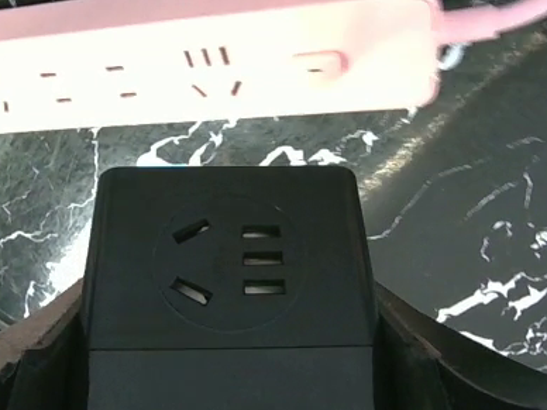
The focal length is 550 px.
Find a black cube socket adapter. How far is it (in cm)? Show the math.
Pixel: (231, 369)
Endpoints: (84, 328), (379, 325)
Span in the image = sqrt((379 - 84)**2 + (328 - 325)**2) = 295 px
Actual span ~ 5.5 cm
Distance = focal length * actual span / span in the image = 550 * 5.5 / 295 = 10.3 cm
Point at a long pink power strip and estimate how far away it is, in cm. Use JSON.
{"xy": [344, 37], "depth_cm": 17.7}
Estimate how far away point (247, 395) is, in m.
0.097
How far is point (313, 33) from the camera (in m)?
0.178
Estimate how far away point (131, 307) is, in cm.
10.5
